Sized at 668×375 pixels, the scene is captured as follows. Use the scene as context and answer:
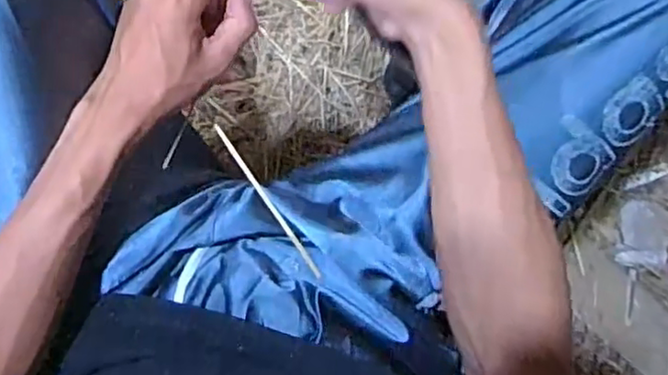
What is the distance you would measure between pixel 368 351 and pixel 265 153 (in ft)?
1.36

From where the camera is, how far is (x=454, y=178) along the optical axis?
0.42 meters

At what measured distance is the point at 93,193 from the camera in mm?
399

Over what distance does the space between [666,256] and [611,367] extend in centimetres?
17.1

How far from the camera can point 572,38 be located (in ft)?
1.47

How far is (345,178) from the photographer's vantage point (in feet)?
1.62

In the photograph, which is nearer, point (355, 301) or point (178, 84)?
point (178, 84)

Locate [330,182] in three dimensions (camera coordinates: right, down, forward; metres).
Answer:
(-0.004, -0.003, 0.499)

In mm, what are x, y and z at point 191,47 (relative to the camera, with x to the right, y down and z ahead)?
(-89, -87, 400)

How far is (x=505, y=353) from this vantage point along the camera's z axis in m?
0.41

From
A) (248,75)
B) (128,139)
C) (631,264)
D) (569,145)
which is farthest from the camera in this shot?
(631,264)

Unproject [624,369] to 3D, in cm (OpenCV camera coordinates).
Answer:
(39.0, 24.8, 93.0)

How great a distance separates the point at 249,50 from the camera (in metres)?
0.84

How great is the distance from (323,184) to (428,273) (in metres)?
0.10

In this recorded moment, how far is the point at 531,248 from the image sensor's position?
0.41 meters

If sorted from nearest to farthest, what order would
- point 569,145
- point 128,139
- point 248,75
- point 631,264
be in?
point 128,139
point 569,145
point 248,75
point 631,264

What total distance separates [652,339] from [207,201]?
722 millimetres

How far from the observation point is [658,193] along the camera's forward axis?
3.182 ft

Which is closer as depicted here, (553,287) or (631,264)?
(553,287)

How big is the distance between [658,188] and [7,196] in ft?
2.86

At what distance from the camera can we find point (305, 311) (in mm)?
434

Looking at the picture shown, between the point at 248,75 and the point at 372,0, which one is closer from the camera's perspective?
the point at 372,0

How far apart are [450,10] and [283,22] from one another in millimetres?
467
